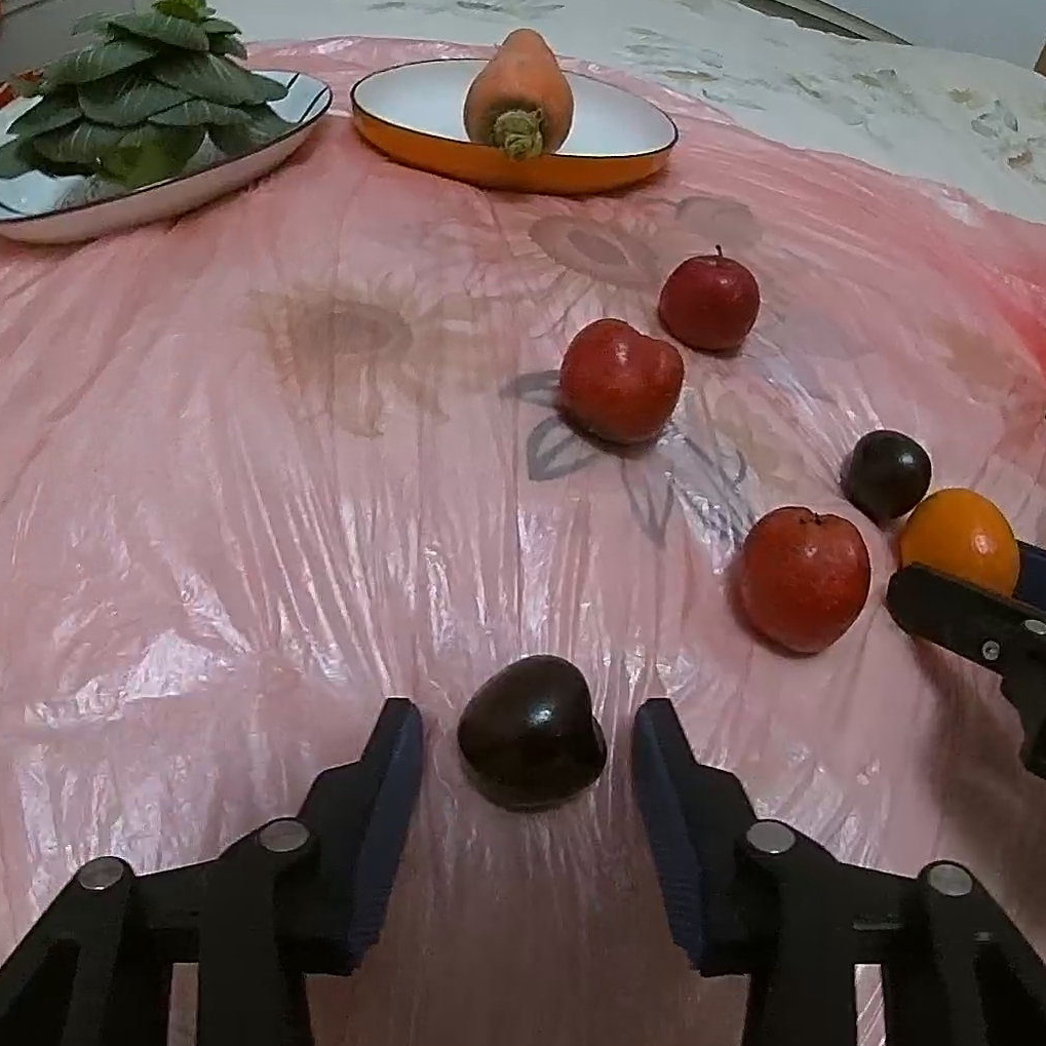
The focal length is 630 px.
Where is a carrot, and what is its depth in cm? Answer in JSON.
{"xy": [516, 109], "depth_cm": 21.1}
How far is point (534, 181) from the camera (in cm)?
23.4
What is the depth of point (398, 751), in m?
0.100
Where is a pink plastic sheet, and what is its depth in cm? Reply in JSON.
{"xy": [237, 475], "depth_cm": 13.4}
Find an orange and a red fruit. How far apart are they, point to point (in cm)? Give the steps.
Orange: at (956, 531), depth ~ 14.9 cm
Red fruit: at (619, 378), depth ~ 15.2 cm
Offset in the image plane ~ 10.6 cm
Depth offset = 15.2 - 14.9 = 0.3 cm
Straight-line distance = sqrt(offset in the image plane**2 + depth offset**2) = sqrt(10.6**2 + 0.3**2) = 10.6 cm
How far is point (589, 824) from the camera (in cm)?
11.5
